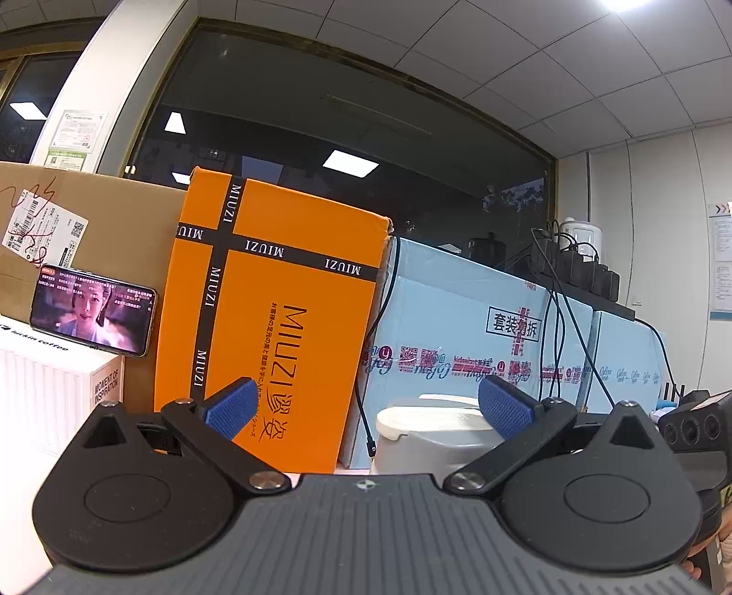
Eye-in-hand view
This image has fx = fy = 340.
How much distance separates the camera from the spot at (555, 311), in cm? 51.0 cm or so.
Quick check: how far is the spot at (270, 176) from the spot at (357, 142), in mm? They're about 694 mm apart.
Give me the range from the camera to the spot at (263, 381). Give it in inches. About 12.2 in from the camera.
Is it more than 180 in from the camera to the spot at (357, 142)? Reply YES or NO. NO
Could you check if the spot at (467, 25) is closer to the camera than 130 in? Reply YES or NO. YES
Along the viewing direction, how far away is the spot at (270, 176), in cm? Approximately 228.4 cm.
